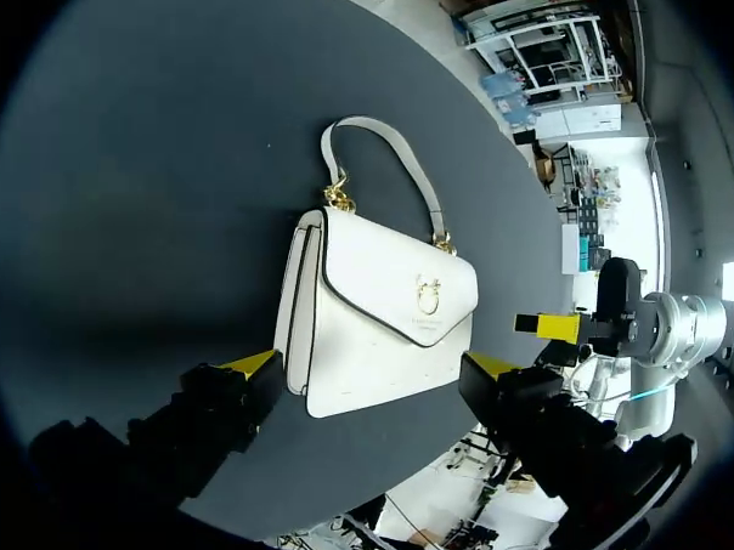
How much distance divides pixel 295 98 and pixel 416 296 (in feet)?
0.650

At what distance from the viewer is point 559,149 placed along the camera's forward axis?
3.686m

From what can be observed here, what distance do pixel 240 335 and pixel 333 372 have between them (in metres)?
0.074

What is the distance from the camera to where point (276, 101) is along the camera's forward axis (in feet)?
0.551

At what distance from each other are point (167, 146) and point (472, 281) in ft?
1.021

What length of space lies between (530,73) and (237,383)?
4.258 m

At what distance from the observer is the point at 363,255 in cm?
17.1

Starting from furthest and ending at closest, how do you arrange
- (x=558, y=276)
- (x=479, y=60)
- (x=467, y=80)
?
(x=479, y=60), (x=467, y=80), (x=558, y=276)

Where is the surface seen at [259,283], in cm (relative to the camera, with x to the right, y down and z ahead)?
(-7.8, 0.6, 17.6)

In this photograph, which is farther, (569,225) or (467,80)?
(467,80)

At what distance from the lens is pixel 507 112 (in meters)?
2.544

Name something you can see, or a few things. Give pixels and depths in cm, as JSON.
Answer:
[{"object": "bag", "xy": [388, 312], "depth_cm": 18.0}]

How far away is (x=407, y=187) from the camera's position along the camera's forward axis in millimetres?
271

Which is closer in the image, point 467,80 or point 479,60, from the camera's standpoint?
point 467,80

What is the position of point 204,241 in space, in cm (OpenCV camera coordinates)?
(-10.9, -2.2, 14.8)

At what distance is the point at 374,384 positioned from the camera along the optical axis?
178 millimetres

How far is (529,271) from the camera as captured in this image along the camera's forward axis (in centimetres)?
61.0

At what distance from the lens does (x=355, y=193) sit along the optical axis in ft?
0.741
